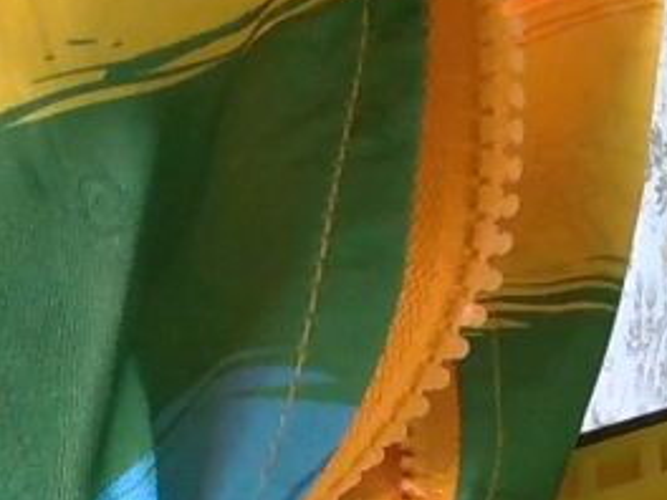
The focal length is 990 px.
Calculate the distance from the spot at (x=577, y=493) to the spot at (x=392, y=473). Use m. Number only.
0.040

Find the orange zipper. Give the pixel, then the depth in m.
(x=463, y=195), 0.142 meters

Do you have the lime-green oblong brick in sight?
No

